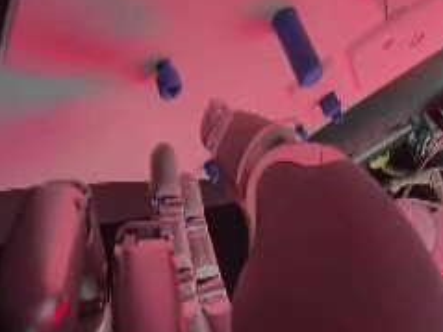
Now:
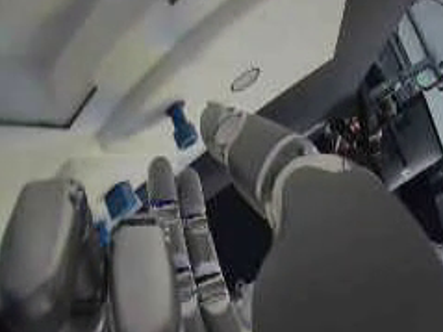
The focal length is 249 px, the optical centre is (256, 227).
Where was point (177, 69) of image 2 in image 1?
[403, 20]
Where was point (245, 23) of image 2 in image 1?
[431, 6]
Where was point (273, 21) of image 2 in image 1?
[438, 9]
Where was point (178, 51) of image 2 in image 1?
[409, 10]
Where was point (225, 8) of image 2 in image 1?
out of view
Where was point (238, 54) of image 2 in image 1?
[421, 23]
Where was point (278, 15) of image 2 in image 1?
[441, 6]
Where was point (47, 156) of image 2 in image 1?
[337, 40]
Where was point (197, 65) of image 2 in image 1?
[408, 22]
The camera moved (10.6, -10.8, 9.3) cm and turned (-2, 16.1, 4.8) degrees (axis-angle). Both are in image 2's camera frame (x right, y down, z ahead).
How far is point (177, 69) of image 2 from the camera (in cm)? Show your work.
Match in image 1: (403, 20)
Lens distortion: too large to triangulate
Depth ≈ 10.6 cm
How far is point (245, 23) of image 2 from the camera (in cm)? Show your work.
Match in image 1: (431, 6)
Lens distortion: too large to triangulate
Depth ≈ 10.7 cm
